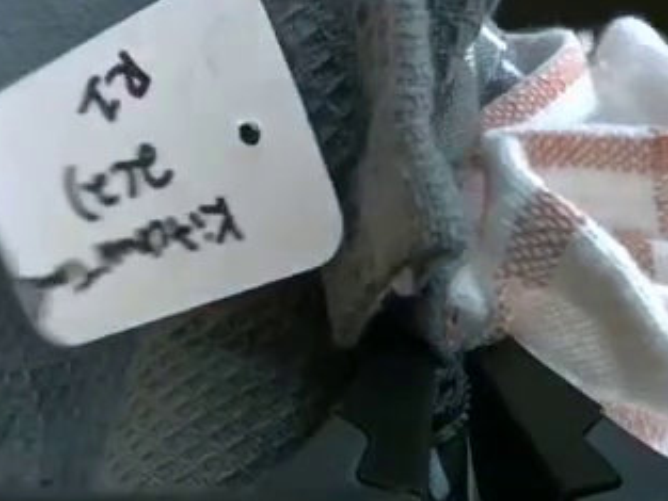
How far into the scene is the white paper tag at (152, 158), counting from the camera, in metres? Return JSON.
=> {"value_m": 0.093}
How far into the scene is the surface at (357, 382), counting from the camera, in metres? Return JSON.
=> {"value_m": 0.079}
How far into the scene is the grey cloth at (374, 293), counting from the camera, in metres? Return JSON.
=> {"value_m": 0.092}
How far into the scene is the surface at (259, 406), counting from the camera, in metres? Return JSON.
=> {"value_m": 0.104}
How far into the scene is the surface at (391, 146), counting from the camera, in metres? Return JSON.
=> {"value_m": 0.088}
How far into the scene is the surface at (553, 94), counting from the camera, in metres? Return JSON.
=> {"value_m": 0.102}
